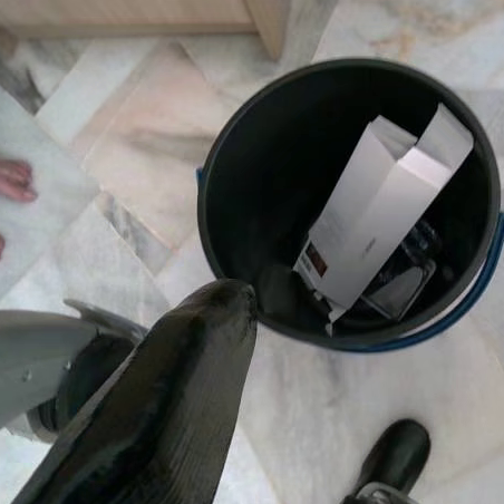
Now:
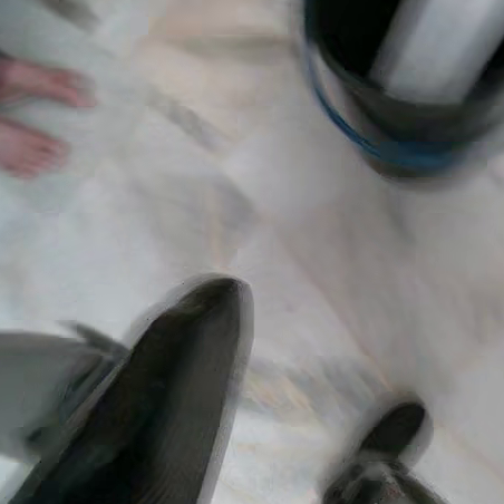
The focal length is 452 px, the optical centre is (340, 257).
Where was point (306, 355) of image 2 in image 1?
[220, 500]
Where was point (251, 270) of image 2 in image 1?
hidden
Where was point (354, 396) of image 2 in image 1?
out of view
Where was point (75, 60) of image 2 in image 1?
[16, 145]
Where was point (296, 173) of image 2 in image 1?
hidden
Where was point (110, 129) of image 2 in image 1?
[46, 223]
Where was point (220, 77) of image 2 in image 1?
[161, 176]
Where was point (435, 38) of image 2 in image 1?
[359, 199]
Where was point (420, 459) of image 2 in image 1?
out of view
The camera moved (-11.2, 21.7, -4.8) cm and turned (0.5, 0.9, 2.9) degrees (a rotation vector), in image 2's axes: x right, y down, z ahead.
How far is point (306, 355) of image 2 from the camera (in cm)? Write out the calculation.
Same point in image 1: (220, 500)
Lens distortion: small
Without the rotation = (220, 500) rotated by (-0.5, -0.9, -2.9) degrees = (224, 512)
Disparity in y = 512 − 355 = 157 px
Pixels from centre = 512 − 257 = 255 px
Depth = (focal length × move down − pixels from centre × move ahead) ÷ disparity = (452 × 21.7 − 255 × (-4.8)) ÷ 157 = (9808.4 − (-1224)) ÷ 157 = 11032.4 ÷ 157 = 70.3 cm
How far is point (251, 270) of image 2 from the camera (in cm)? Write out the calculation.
Same point in image 1: hidden, so can't triangulate
Depth ≈ 73.3 cm
